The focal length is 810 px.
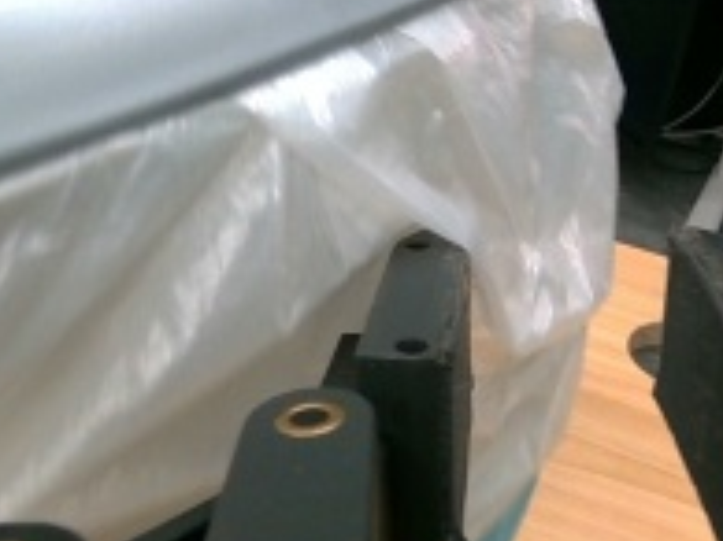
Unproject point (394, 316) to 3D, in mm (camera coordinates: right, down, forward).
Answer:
(4, 5, 81)

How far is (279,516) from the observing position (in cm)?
6.0

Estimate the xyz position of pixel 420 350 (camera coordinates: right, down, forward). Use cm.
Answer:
(0.6, 0.7, 7.6)

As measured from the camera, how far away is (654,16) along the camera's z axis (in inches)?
60.02

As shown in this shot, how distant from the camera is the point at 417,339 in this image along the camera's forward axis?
0.251 ft

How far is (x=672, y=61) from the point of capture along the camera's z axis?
4.902 feet

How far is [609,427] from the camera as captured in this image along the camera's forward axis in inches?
14.30

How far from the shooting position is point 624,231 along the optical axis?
1596 millimetres

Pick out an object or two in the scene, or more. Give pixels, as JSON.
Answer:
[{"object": "crinkled liner", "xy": [183, 283]}]

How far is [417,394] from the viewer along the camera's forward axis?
0.074 m

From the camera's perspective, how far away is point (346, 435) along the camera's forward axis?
6.8 cm
